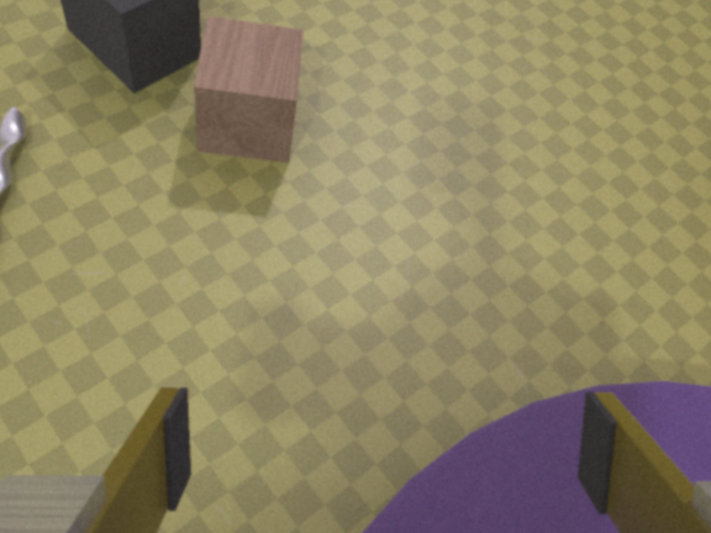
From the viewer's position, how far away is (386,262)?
262mm

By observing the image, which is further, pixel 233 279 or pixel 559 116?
pixel 559 116

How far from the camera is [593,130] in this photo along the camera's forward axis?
0.313 meters

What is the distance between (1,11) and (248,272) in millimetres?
158

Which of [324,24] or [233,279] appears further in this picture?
[324,24]

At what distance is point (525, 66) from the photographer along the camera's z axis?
0.326 metres

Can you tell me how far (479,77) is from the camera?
31.8 centimetres

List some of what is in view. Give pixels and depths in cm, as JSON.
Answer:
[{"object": "block", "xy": [247, 89], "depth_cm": 24.6}]

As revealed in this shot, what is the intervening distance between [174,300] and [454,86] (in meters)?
0.157

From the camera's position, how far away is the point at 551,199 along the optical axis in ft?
0.950

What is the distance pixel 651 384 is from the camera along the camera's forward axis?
22.7 centimetres

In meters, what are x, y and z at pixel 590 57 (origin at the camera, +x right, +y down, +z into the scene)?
(0.112, -0.100, 0.337)

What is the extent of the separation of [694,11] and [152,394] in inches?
12.96

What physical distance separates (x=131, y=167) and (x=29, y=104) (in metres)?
0.049

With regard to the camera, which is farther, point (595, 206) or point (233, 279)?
point (595, 206)

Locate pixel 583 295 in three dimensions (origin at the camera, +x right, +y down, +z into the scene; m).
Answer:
(0.087, 0.011, 0.269)

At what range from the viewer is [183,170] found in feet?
0.880

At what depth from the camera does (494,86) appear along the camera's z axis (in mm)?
316
